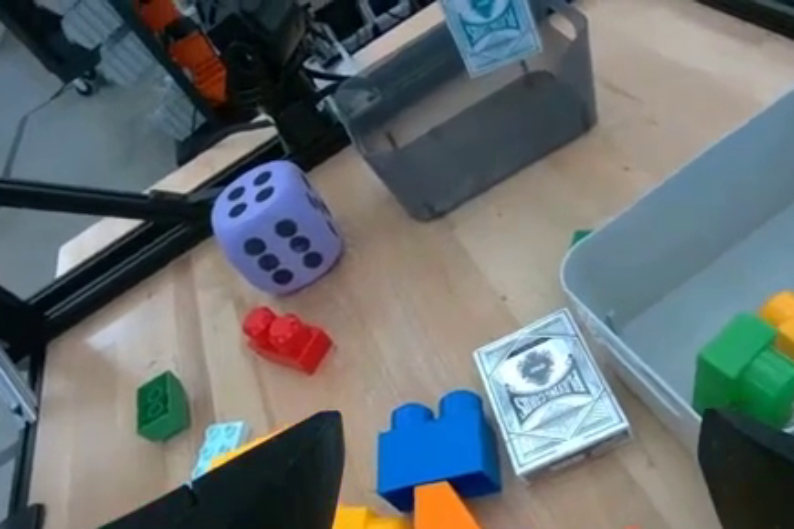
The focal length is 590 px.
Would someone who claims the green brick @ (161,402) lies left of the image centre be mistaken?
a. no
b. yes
a. no
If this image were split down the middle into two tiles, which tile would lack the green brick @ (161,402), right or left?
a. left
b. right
b. right
